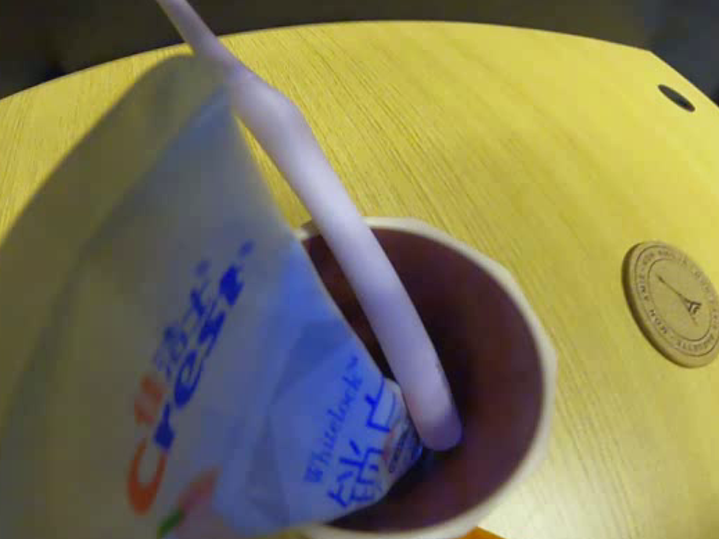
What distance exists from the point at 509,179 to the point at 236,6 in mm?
240

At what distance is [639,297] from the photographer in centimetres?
23.3

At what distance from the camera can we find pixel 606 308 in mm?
230

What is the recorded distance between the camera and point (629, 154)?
1.050ft

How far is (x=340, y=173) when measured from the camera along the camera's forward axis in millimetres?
256

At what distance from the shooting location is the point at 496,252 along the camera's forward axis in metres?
0.239

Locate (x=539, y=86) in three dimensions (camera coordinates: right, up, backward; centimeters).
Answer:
(16.5, 19.1, -34.8)

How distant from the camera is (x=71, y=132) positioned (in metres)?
0.242

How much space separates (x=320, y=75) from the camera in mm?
305

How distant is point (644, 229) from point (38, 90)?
465mm

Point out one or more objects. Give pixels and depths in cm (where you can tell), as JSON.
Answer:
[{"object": "coaster", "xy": [672, 304], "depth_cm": 23.3}, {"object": "toothpaste", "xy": [161, 372]}, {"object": "cup", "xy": [492, 398]}, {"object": "desktop", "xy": [478, 121], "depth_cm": 30.3}, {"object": "toothbrush", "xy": [312, 178]}]

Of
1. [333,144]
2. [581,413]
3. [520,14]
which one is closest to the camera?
[581,413]

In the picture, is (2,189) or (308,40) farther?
(308,40)

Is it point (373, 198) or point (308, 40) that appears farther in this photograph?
point (308, 40)

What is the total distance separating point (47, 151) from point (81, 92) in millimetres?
65

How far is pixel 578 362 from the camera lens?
209 millimetres

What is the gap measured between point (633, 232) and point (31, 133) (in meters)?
0.426

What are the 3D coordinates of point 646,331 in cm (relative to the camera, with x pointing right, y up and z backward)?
(17.2, -3.5, -22.2)
